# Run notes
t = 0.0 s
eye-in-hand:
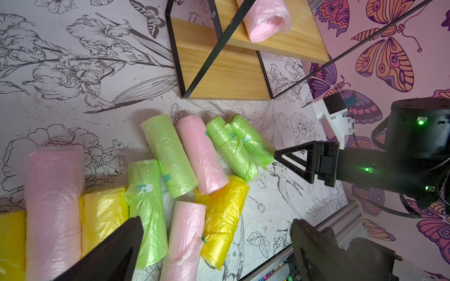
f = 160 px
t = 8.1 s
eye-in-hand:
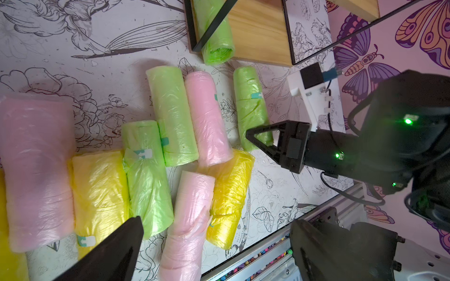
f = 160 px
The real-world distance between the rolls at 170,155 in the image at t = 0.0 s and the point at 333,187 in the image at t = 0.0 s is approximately 56.7 cm.
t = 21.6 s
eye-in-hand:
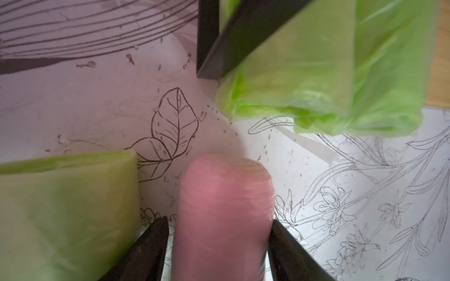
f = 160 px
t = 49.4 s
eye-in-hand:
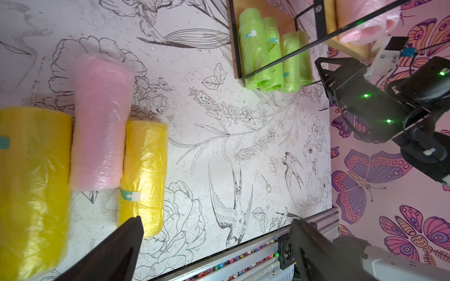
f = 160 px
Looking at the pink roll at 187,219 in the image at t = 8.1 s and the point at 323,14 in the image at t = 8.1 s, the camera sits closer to the pink roll at 187,219 in the image at t = 8.1 s.
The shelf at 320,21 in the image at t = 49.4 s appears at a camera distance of 21.6 cm.
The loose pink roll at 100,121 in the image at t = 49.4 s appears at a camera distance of 16.3 cm.
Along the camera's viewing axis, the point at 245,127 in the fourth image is 36.5 cm out.
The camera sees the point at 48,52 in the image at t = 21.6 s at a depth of 7.7 cm.
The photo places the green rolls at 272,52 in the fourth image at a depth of 34.2 cm.
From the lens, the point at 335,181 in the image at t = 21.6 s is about 14.4 cm away.
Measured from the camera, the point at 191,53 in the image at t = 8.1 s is 28.7 cm away.
